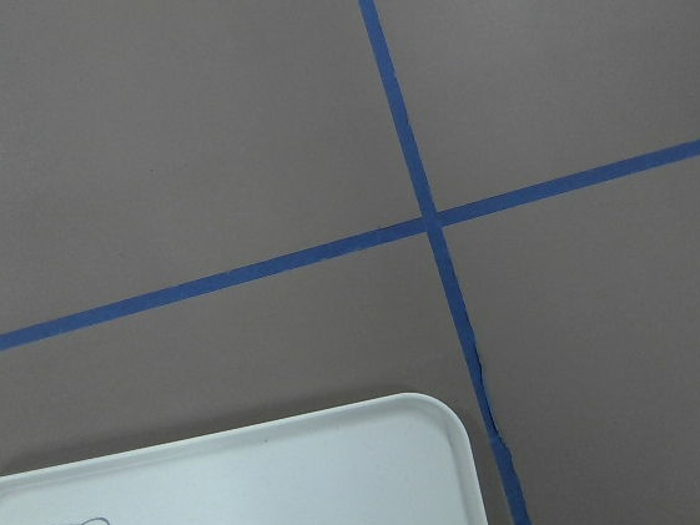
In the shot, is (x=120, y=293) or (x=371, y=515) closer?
(x=371, y=515)

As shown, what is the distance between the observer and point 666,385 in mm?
345

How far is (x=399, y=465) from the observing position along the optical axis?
0.347 m

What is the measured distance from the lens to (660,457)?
34.0 cm

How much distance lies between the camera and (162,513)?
0.351 metres

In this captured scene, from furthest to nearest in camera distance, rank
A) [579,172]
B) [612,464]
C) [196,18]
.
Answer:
[196,18]
[579,172]
[612,464]

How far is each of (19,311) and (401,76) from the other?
0.287 metres

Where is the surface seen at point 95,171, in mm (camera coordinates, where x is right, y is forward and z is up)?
(-166, 382, 59)

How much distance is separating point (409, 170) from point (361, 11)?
0.114m

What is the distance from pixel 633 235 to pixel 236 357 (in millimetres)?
258

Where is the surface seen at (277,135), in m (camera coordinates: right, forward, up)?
(-0.047, 0.378, 0.083)

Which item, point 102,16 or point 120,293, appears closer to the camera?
point 120,293

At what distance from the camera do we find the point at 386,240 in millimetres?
366

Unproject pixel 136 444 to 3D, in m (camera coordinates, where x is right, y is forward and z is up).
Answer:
(-0.130, 0.359, -0.111)

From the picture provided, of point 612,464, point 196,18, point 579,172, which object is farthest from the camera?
point 196,18

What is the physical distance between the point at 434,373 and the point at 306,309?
8.8 centimetres

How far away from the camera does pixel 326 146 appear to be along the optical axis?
37.5 cm

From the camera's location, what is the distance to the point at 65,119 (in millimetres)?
388

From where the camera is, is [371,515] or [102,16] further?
[102,16]

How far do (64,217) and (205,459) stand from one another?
0.179m

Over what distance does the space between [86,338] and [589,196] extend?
328 millimetres

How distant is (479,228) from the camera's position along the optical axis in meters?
0.363

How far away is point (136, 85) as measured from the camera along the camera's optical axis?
1.274 feet
